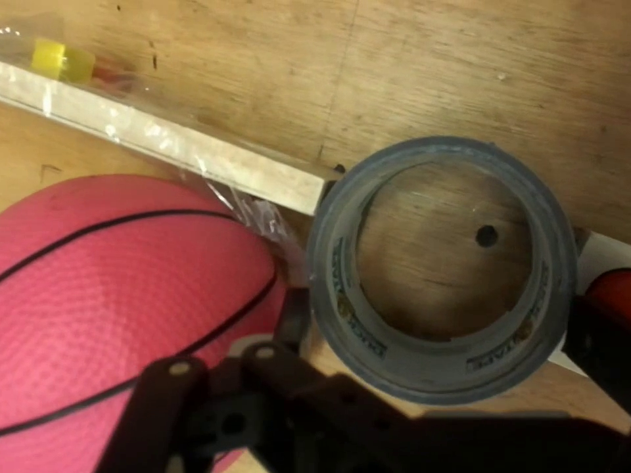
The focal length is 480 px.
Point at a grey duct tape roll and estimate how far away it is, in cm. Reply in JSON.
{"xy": [433, 374], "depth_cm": 17.7}
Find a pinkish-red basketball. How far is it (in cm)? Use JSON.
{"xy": [90, 283], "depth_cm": 13.0}
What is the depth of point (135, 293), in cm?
13.3
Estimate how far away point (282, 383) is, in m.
0.10
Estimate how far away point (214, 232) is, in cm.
15.8
